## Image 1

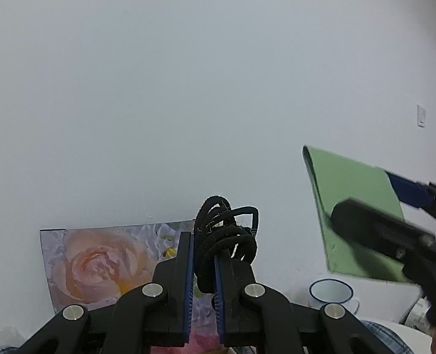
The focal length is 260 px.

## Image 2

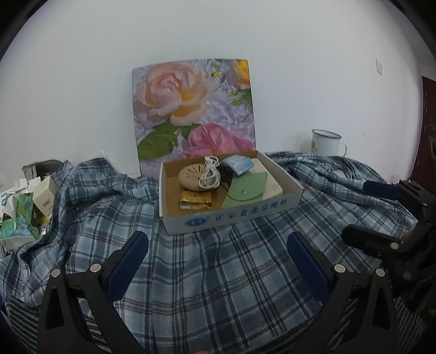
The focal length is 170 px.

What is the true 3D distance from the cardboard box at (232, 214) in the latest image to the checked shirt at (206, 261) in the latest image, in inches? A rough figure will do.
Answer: 3 inches.
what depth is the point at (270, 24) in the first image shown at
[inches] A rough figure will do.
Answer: 19 inches.
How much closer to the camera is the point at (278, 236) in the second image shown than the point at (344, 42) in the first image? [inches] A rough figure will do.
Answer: 14 inches.
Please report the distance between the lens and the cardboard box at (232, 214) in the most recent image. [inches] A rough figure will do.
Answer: 9 inches.
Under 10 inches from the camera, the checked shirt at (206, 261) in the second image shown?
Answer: Yep.
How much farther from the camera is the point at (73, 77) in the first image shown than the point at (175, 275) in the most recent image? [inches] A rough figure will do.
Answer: 7 inches.
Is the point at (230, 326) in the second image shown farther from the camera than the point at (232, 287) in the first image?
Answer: Yep.
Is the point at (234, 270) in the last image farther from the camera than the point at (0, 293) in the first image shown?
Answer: Nope.
